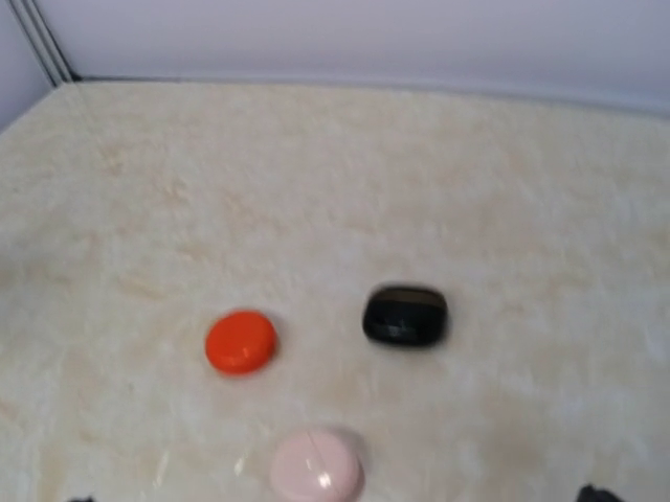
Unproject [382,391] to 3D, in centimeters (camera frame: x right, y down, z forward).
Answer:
(3.2, 8.6, 32.1)

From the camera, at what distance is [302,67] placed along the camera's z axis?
65.3 centimetres

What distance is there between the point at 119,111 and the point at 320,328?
492mm

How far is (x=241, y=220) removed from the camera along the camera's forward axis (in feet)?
1.529

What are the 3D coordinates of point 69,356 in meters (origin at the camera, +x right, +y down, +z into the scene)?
(-0.206, 0.083, 0.395)

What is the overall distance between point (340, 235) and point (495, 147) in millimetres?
167

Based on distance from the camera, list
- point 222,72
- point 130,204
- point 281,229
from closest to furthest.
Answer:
point 281,229, point 130,204, point 222,72

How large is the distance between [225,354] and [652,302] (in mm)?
284

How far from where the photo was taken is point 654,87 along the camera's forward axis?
18.45 inches

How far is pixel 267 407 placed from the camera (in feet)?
1.083

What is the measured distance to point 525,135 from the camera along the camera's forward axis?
18.48 inches

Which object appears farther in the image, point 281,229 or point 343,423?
point 281,229

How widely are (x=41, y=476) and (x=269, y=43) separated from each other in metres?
0.542

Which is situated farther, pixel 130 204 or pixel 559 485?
pixel 130 204

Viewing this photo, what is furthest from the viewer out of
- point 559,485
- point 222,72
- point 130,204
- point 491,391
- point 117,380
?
point 222,72

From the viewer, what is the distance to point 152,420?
33.9cm

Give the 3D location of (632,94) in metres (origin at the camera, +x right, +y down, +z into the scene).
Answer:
(0.306, -0.158, 0.484)

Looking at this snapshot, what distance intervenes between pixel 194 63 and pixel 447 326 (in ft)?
1.859

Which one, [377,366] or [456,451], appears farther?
[377,366]

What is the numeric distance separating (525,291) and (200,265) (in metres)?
0.255

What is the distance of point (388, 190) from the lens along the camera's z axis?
1.484 feet

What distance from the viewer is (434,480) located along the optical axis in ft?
0.904

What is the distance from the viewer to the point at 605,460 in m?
0.259
